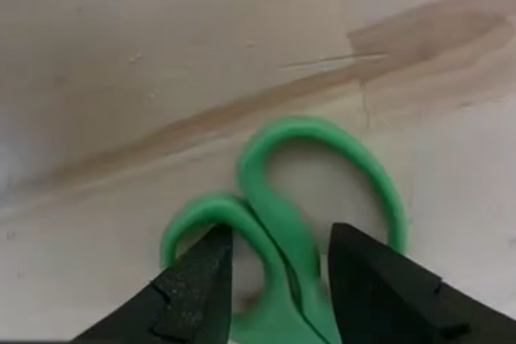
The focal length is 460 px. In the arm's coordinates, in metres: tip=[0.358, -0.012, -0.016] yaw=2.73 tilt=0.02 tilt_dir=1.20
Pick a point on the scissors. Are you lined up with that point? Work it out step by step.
Scissors: at (285, 329)
Spot straight below the gripper: (279, 242)
Gap right in the image: about 0.001 m
Gap up in the image: about -0.023 m
Image right, in the arm's axes = (cos(yaw), sin(yaw)) = (cos(2.73), sin(2.73)) = (-0.916, 0.400)
Image up, in the arm's axes = (-sin(yaw), cos(yaw)) = (-0.400, -0.916)
Move = gap right * image right + gap up * image up = 0.001 * (-0.916, 0.400) + (-0.023) * (-0.400, -0.916) = (0.008, 0.021) m
Goal = tip + move = (0.358, -0.012) + (0.008, 0.021) = (0.366, 0.009) m
Distance to move = sqrt(0.008^2 + 0.021^2) = 0.022 m
Lined up (within 0.02 m)? 0.022 >= 0.02, so no
